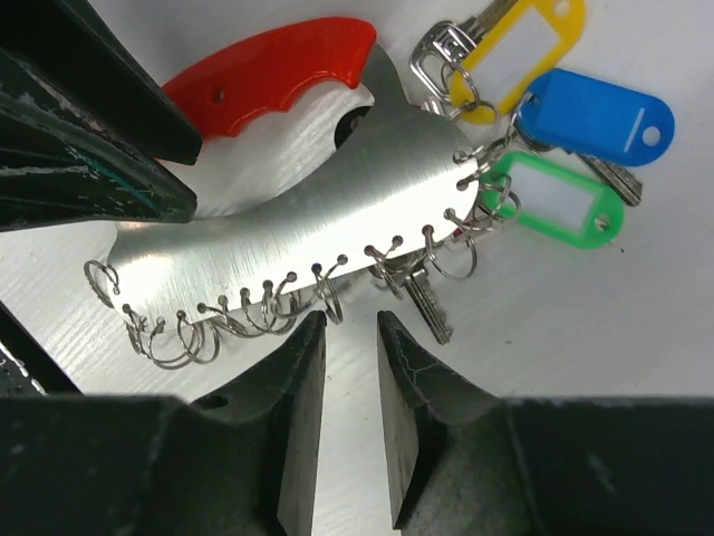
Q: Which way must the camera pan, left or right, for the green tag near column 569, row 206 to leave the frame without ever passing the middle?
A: left
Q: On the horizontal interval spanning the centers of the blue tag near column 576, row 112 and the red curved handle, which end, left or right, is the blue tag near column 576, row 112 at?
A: right
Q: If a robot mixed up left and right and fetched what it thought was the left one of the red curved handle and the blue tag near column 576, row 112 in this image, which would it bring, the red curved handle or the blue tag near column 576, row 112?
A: the blue tag
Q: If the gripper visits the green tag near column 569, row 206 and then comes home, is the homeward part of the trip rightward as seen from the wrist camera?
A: no
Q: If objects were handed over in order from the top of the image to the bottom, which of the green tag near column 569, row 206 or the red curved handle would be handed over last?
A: the green tag
